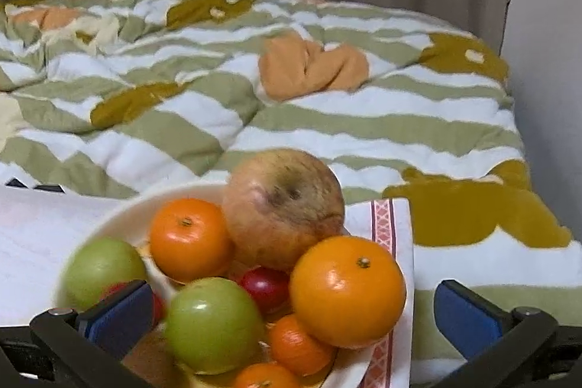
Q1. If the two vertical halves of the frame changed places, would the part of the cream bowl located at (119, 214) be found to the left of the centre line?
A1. no

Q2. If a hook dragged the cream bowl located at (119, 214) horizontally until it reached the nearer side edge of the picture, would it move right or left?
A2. left

